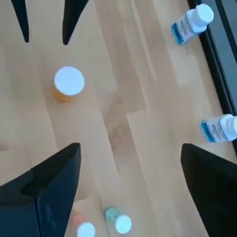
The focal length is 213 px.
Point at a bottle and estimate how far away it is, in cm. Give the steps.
Pixel: (69, 83)
Opposite edges: (54, 84), (84, 84)
Apparent size = 84 - 54 = 30 px
Physical size ≈ 4.5 cm
Distance from the camera = focal length * physical size / apparent size = 213 * 4.5 / 30 = 31.9 cm
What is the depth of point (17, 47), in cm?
36.8
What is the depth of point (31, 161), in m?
0.347
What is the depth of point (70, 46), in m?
0.400
